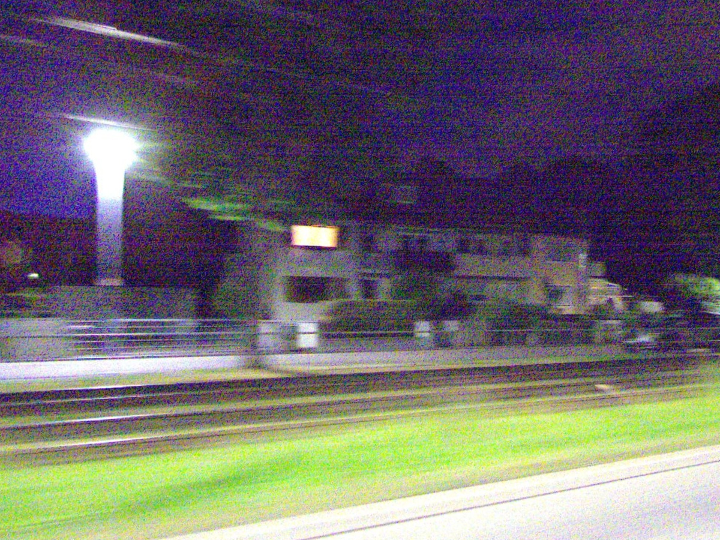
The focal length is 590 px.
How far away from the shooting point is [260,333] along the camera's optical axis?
14499 mm

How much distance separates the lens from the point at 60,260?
209 feet

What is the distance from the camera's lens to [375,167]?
51.1ft

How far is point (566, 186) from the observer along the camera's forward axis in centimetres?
5431

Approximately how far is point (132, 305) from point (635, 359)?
28707 mm

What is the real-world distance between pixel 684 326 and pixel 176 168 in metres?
16.5

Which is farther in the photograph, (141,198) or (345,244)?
(141,198)

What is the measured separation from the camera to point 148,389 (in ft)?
37.2

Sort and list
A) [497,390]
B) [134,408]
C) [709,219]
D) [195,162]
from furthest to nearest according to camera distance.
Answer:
[709,219] > [195,162] > [497,390] > [134,408]

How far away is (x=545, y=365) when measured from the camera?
12933mm

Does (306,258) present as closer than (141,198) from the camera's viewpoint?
Yes

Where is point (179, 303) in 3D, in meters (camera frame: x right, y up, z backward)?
(-10.23, -1.92, -36.11)

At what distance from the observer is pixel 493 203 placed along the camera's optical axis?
117 feet

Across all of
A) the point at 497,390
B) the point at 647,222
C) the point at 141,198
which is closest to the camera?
the point at 497,390

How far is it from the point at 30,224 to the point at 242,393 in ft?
207

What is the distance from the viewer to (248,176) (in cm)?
1516

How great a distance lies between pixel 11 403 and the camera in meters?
9.33

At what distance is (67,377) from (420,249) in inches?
820

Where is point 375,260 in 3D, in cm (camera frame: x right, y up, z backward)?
(92, 46, -3186)

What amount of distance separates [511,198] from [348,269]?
12611mm

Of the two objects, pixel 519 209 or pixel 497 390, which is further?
pixel 519 209

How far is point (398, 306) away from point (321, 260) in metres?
8.91

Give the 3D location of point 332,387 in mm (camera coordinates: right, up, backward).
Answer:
(-473, -2069, -10963)
